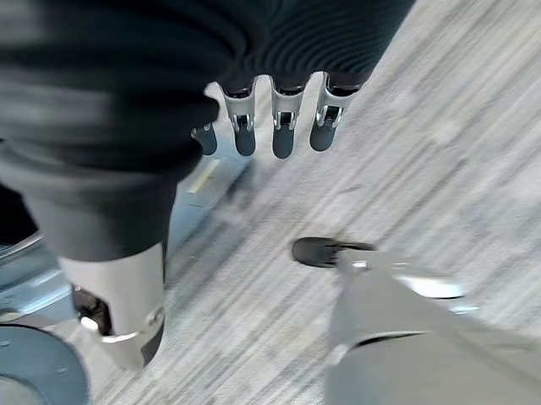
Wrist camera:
depth of the surface at (431, 56) relative to the surface at (425, 358), how much more Answer: 40.7 cm
depth of the surface at (230, 349) relative to the surface at (356, 82), how much more Answer: 52.1 cm
depth of the surface at (184, 353) relative to the surface at (467, 70), how much more Answer: 16.4 cm
What is the distance between the camera and the surface at (518, 261)? Answer: 46.9 cm
The surface at (518, 261) is how far from the surface at (467, 70)? Answer: 36.4 cm
